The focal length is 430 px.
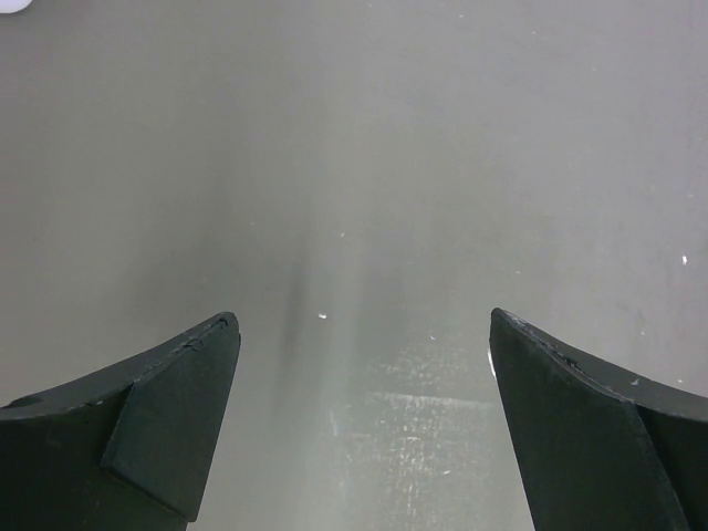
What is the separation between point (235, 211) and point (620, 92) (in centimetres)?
29.8

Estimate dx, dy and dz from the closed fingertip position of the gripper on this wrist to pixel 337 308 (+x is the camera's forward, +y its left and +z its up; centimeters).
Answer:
(10.3, 1.4, -0.5)

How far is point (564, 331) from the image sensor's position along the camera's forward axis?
28.9 cm

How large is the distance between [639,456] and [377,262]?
0.20 m

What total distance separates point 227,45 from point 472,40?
165 millimetres

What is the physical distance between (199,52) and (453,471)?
28.9 centimetres

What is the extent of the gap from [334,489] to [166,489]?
16.5cm

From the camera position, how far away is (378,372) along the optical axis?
25.4cm

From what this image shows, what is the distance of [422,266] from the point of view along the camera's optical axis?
26.8 cm

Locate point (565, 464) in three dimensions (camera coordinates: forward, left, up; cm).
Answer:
(9.2, -4.5, -4.3)

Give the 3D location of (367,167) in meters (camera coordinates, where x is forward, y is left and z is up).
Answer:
(0.267, -0.005, 0.061)

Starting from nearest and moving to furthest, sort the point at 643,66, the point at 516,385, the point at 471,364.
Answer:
the point at 516,385 → the point at 471,364 → the point at 643,66

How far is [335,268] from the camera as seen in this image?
255 mm

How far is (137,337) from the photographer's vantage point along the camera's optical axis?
22.4cm

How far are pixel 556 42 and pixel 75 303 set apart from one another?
35.7 cm

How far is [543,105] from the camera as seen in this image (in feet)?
1.00

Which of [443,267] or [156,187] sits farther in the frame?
[443,267]

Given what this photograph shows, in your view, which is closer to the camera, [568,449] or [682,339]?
[568,449]

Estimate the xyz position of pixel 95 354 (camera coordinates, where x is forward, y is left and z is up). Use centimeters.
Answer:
(21.8, 13.5, -4.5)

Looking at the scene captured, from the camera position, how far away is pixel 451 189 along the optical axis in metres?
0.28

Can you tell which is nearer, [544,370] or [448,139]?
[544,370]

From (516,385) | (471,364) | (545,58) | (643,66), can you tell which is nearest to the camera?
(516,385)

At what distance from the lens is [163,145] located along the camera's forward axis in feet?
0.78

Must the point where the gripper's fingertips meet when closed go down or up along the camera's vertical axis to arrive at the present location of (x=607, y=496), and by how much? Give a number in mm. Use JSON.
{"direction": "down", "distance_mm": 22}

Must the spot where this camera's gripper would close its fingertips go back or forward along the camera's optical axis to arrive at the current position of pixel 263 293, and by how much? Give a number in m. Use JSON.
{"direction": "forward", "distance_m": 0.093}

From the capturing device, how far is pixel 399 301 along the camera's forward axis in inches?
10.32

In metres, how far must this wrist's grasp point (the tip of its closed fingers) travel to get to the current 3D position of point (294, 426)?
0.12
